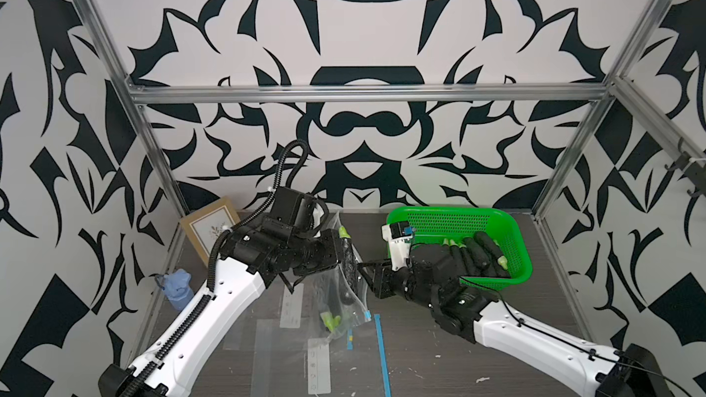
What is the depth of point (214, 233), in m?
1.031
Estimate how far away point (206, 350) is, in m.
0.463
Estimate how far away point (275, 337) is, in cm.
95.1
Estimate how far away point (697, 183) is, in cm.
69.2
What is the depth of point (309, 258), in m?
0.628
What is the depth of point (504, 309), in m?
0.572
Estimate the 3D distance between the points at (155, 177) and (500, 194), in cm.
108.3
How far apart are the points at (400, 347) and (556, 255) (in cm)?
62.6
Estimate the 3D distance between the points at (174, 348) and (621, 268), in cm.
99.4
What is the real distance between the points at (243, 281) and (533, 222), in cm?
107.1
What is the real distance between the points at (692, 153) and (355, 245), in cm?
66.0
